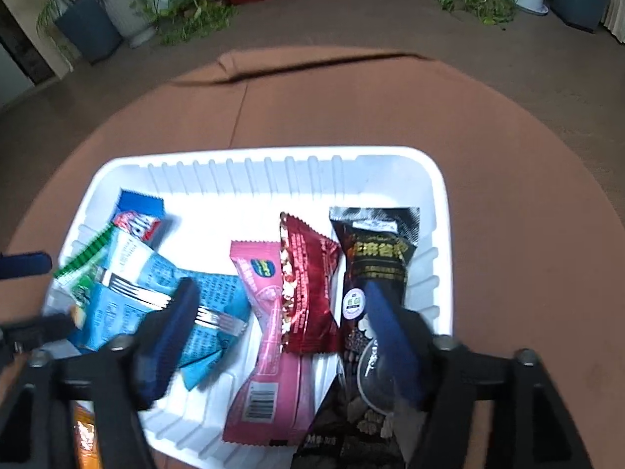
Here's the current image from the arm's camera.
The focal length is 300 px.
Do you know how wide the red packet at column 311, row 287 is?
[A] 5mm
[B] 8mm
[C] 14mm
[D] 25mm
D
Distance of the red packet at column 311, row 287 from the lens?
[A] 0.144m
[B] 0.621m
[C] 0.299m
A
